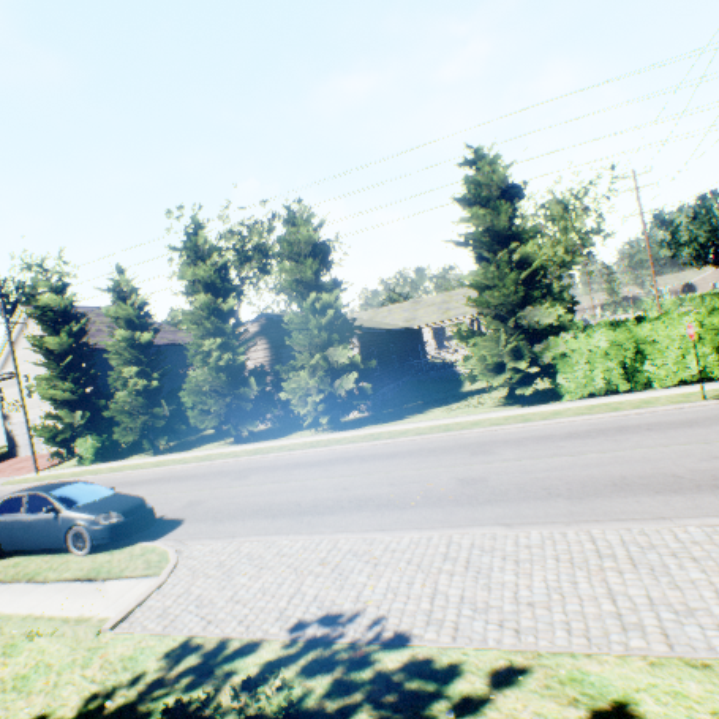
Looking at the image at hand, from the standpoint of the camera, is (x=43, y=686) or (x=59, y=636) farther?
(x=59, y=636)

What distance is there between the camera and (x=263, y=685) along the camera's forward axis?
5.56m

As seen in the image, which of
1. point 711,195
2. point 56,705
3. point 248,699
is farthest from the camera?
point 711,195

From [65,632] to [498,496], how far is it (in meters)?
8.26

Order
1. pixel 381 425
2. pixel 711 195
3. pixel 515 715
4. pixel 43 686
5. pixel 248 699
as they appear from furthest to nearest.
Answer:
pixel 711 195
pixel 381 425
pixel 43 686
pixel 248 699
pixel 515 715

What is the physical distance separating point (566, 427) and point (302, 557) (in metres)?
10.4

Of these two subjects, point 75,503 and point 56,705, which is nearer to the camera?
point 56,705

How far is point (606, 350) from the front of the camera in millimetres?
19797

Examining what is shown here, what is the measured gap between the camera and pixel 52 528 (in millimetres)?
11133

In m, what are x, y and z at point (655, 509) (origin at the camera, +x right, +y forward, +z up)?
(4.78, 8.80, -2.48)

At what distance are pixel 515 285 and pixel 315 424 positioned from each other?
12.8 m

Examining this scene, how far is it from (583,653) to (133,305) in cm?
2798

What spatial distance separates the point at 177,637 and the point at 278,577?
186 cm

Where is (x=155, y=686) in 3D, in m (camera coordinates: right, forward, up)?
(-2.47, 5.81, -3.96)

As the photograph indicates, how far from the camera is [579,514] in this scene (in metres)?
9.08

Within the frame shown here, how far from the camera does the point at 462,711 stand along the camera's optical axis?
4.80 meters

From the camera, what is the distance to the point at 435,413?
24.1 m

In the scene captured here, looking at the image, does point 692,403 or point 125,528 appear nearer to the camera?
point 125,528

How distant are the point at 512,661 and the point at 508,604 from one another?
1083 millimetres

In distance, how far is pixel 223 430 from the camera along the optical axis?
102 feet

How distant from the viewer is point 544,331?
21.4 metres

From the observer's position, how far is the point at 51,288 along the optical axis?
29.3 metres

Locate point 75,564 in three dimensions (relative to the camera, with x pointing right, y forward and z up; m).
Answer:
(-6.26, 10.43, -4.54)
